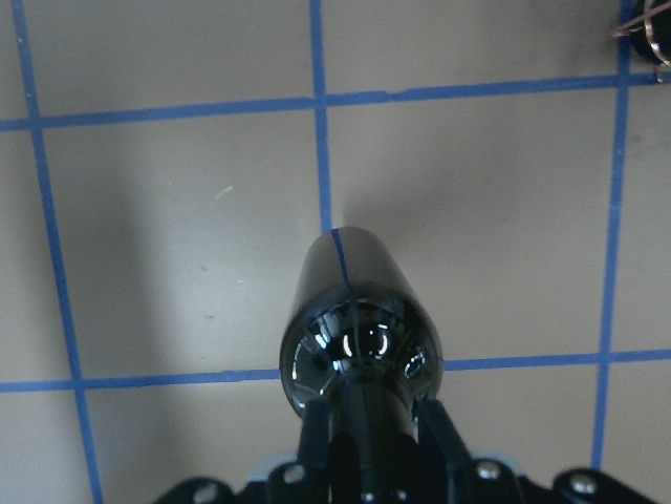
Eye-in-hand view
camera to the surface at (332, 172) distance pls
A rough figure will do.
Roughly 41 cm.

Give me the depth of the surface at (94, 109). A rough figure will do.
Roughly 40 cm.

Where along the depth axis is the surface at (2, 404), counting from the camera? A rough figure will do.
Roughly 46 cm.

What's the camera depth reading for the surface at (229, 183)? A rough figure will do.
Roughly 41 cm.

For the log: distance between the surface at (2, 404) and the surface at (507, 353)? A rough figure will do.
Roughly 48 cm.

